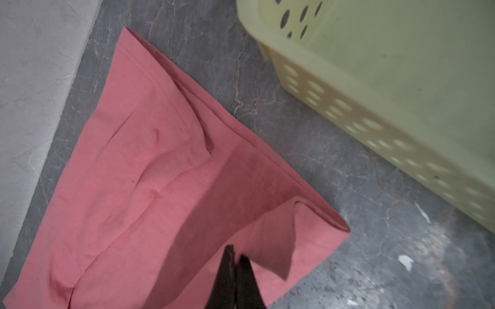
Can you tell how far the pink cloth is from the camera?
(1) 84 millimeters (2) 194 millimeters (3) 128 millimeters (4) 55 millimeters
(2) 194 millimeters
